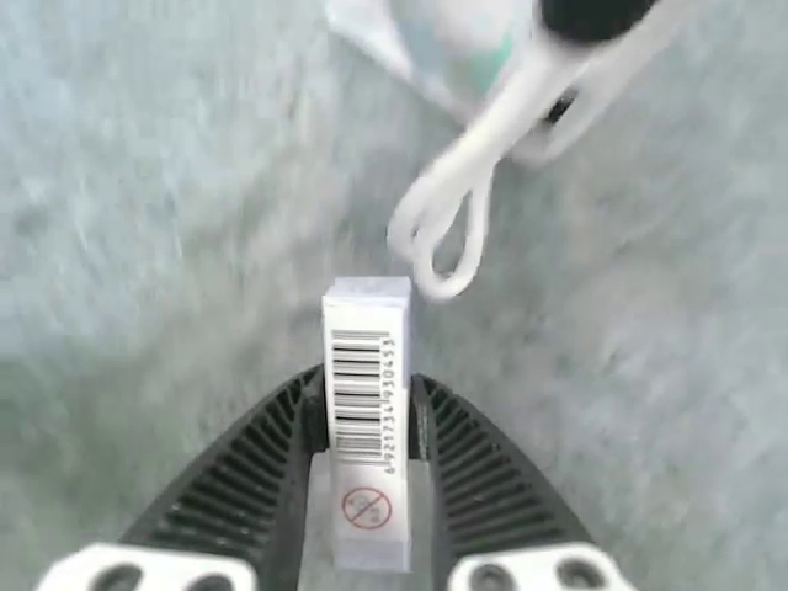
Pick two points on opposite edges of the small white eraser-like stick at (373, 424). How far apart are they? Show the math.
Actual size ≈ 1.7 cm
Opposite edges: (328, 424), (408, 424)
Apparent size = 408 - 328 = 80 px
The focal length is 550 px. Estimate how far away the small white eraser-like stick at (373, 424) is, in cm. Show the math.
Depth = focal length × actual size / apparent size = 550 × 1.7 / 80 = 11.7 cm
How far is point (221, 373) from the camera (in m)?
0.210
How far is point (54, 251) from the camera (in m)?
0.216
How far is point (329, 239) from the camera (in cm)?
23.3
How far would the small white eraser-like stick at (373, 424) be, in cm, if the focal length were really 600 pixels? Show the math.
Depth = focal length × actual size / apparent size = 600 × 1.7 / 80 = 12.8 cm
